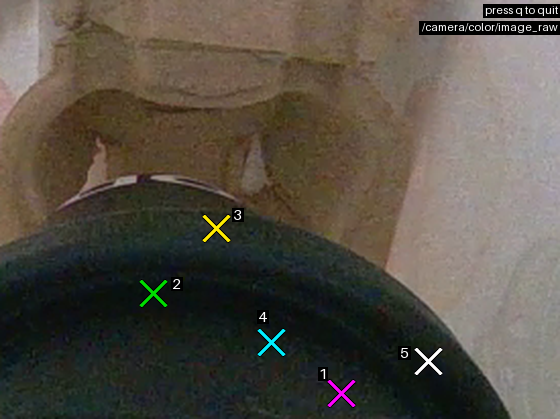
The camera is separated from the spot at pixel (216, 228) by 3.2 inches.
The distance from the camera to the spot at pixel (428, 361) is 3.4 inches.
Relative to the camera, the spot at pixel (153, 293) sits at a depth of 3.1 inches.
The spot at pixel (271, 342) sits 3.1 inches from the camera.
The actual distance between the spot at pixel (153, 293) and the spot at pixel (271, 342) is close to 0.5 inches.
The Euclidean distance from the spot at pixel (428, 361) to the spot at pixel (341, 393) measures 0.6 inches.
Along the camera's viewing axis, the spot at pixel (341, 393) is 3.0 inches out.
